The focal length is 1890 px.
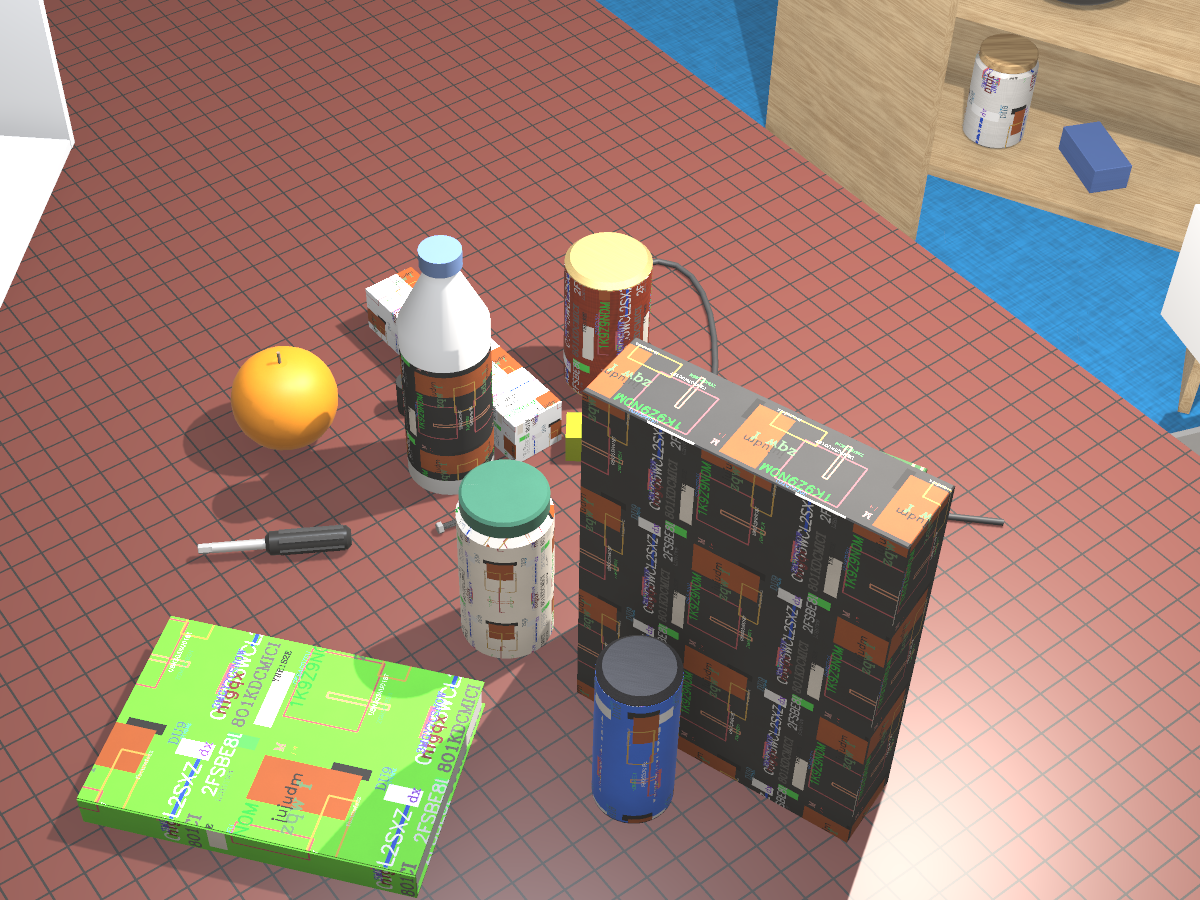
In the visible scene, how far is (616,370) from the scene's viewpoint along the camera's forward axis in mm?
1082

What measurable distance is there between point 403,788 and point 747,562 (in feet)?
0.92

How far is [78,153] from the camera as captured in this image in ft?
5.50

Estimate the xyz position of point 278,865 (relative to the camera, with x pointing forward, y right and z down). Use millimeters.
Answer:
(1178, -201, 259)

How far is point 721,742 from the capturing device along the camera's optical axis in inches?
47.64

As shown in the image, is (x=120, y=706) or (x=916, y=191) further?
(x=916, y=191)

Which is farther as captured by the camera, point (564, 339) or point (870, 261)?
point (870, 261)

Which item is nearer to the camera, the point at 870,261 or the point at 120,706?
the point at 120,706

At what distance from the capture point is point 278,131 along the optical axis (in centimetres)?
170.3

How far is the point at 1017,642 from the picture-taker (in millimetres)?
1313

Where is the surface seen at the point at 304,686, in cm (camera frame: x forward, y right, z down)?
(124.4, -19.5, 15.6)

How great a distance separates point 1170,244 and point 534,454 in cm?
143.1

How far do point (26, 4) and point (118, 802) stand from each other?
73.4 cm

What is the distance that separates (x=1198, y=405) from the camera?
2.36 m

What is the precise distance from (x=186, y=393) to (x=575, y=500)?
1.057 feet

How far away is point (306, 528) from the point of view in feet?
4.42

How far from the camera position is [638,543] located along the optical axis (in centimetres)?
112.9

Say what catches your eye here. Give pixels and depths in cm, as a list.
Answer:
- book (287,755): 120.6 cm
- bottle (445,371): 130.8 cm
